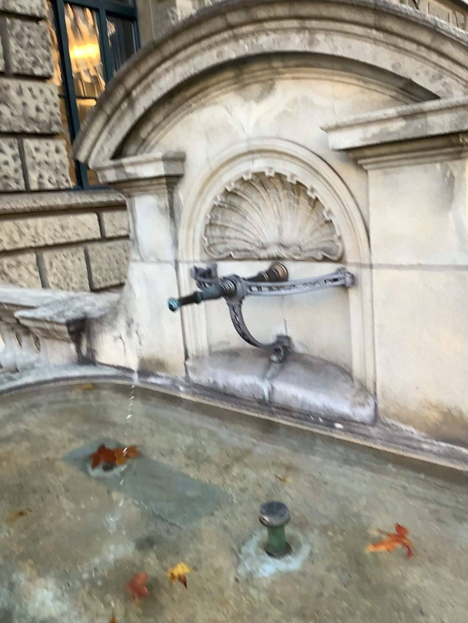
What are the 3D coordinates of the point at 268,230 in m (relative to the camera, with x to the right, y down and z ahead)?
(0.14, -0.32, 2.10)

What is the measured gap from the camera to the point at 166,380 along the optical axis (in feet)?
8.16

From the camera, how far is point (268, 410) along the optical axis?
2120mm

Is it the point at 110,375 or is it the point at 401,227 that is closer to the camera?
the point at 401,227

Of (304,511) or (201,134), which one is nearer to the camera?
(304,511)

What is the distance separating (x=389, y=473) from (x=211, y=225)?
1166 millimetres

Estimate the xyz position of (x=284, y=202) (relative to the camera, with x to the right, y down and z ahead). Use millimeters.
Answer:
(188, -410, 2001)

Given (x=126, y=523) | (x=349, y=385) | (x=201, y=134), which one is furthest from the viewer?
(x=201, y=134)

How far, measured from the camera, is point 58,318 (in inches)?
113

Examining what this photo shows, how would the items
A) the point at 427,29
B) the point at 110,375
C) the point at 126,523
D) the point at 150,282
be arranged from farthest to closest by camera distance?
the point at 110,375
the point at 150,282
the point at 126,523
the point at 427,29

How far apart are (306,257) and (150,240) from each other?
0.73 meters

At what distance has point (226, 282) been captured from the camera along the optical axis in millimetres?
1899

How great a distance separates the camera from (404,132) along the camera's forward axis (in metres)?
1.45

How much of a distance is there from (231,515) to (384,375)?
964 millimetres

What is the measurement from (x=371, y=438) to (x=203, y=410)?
0.84 metres

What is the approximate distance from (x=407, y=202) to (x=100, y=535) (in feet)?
4.19

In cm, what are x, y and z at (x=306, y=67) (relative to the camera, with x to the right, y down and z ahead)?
(24, -80, 172)

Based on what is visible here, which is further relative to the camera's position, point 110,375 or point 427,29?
point 110,375

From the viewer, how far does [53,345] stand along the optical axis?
296 centimetres

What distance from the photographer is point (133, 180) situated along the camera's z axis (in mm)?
2283

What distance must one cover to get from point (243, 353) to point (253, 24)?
1.21 meters

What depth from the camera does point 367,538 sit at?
4.59 ft

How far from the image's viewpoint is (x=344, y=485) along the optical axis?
5.81 ft
